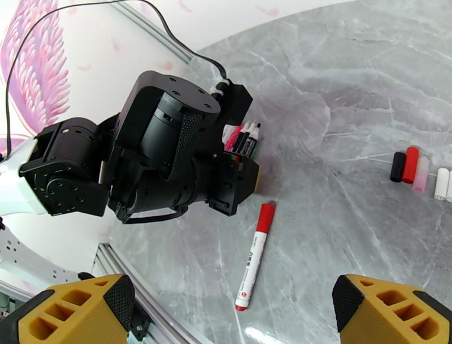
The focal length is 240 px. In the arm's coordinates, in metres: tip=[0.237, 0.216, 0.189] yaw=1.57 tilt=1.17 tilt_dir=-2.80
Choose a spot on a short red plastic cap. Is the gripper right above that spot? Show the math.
Short red plastic cap: at (412, 159)
Going straight down, the gripper lands at: (342, 292)
Offset right in the image ≈ 0.114 m
Offset up in the image ≈ 0.113 m
Image right, in the arm's axes = (cos(yaw), sin(yaw)) = (cos(1.57), sin(1.57)) = (0.001, 1.000)
Image up, in the arm's axes = (-sin(yaw), cos(yaw)) = (-1.000, 0.001)
Move = offset right × image right + offset up × image up = 0.114 × (0.001, 1.000) + 0.113 × (-1.000, 0.001) = (-0.113, 0.114) m
New position = tip + move = (0.237, 0.216) + (-0.113, 0.114) = (0.124, 0.330) m
Length of the move = √((-0.113)² + 0.114²) = 0.161 m
Lined up (within 0.02 m)? 0.161 ≥ 0.02, so no
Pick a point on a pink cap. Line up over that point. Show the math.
Pink cap: at (420, 183)
Going straight down, the gripper lands at: (342, 292)
Offset right in the image ≈ 0.113 m
Offset up in the image ≈ 0.085 m
Image right, in the arm's axes = (cos(yaw), sin(yaw)) = (cos(1.57), sin(1.57)) = (0.001, 1.000)
Image up, in the arm's axes = (-sin(yaw), cos(yaw)) = (-1.000, 0.001)
Move = offset right × image right + offset up × image up = 0.113 × (0.001, 1.000) + 0.085 × (-1.000, 0.001) = (-0.085, 0.113) m
New position = tip + move = (0.237, 0.216) + (-0.085, 0.113) = (0.152, 0.329) m
Length of the move = √((-0.085)² + 0.113²) = 0.141 m
Lined up before the move (within 0.02 m)? 0.141 ≥ 0.02, so no
